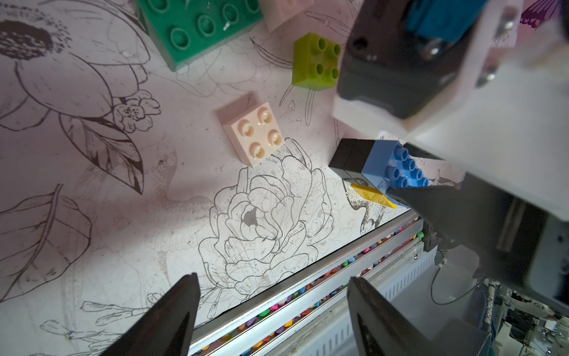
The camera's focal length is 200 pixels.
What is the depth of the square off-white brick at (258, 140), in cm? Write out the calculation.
Actual size ~ 3.1 cm
Edges: (244, 114), (267, 156)
Size in the image = sqrt((267 - 244)**2 + (156 - 114)**2) = 48 px
Distance = focal length * actual size / size in the image = 200 * 3.1 / 48 = 12.9 cm
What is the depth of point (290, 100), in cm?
16.8
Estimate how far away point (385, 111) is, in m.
0.074
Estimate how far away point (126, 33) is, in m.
0.108
